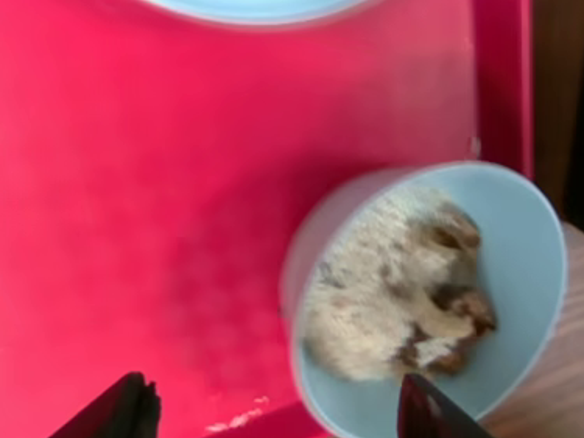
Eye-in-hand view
(1) need distance the point at <368, 16> to the point at <503, 11>
Report lengths in inches.
Solution: 2.2 inches
(2) Of the point at <552, 348> and the point at <368, 16>, which has the smaller depth?
Solution: the point at <368, 16>
(3) At what distance from the camera does the point at <580, 410> appear? Report lengths in inches.
Solution: 12.8 inches
(4) What distance separates the point at <570, 275> from the camera? Report lengths in inches.
Solution: 11.1 inches
(5) What is the true 3D distance from the point at <570, 275> to the point at <64, 309>? Report lengths in inches.
Solution: 10.2 inches
